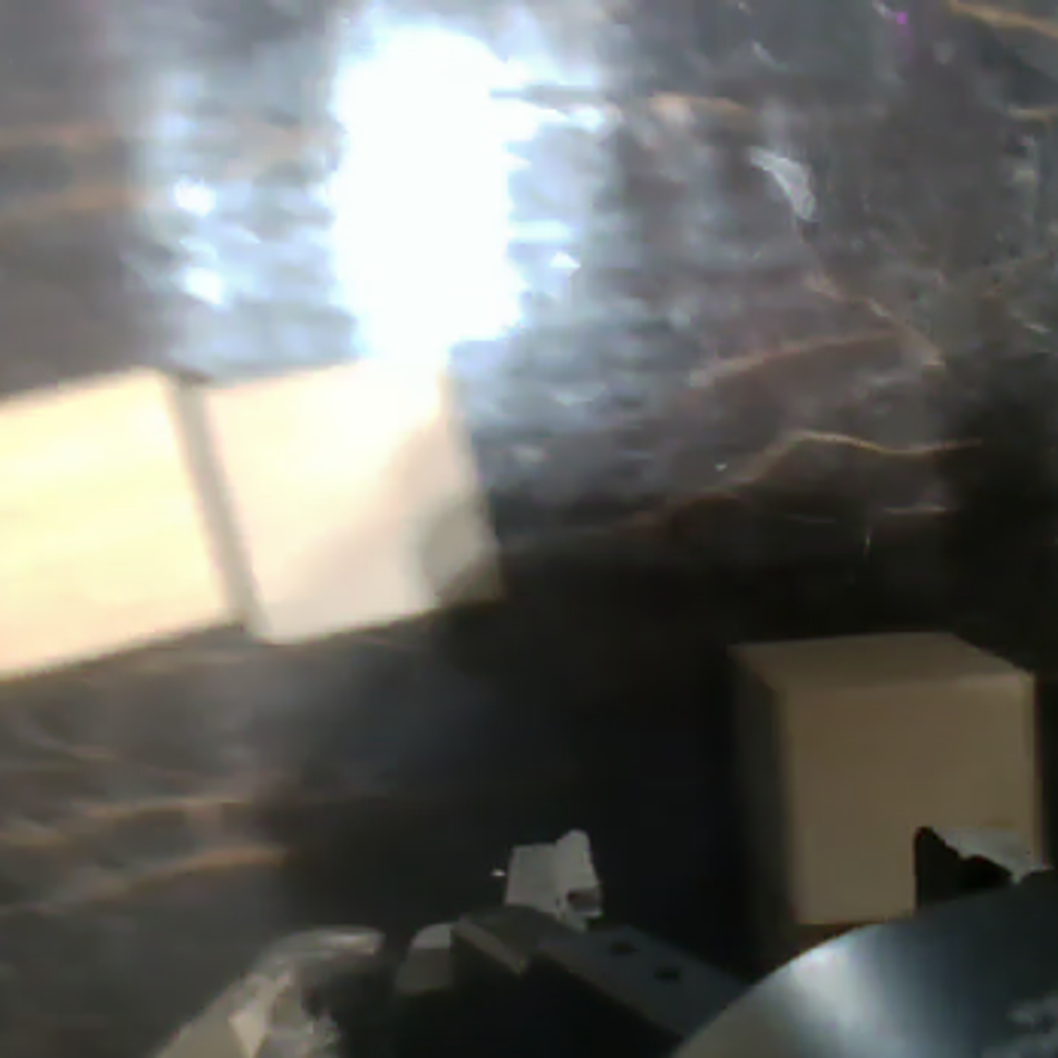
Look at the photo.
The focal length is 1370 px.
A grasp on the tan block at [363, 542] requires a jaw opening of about 4.6 centimetres.
